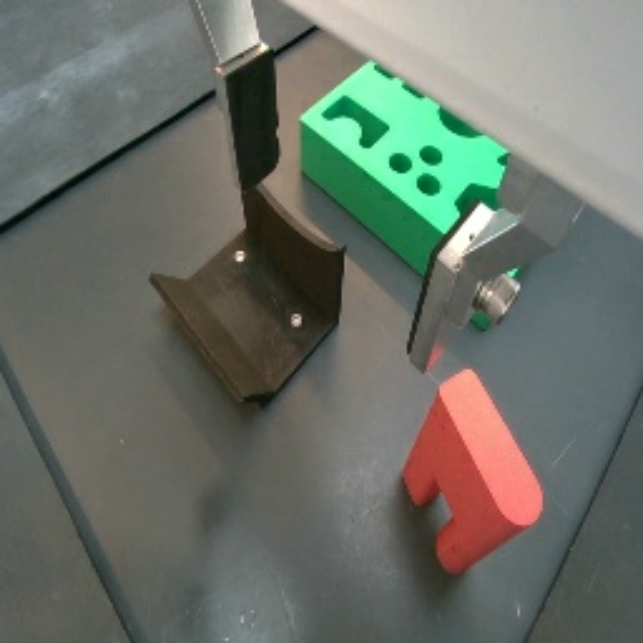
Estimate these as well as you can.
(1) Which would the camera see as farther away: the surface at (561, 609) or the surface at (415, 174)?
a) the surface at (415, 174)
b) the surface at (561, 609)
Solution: a)
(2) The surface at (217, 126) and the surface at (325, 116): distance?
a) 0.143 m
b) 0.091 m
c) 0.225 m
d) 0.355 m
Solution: a)
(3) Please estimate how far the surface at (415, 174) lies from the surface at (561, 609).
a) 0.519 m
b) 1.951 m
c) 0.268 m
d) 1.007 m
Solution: c)
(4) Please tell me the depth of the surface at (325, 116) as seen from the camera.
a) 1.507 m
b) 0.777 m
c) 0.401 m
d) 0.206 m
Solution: c)
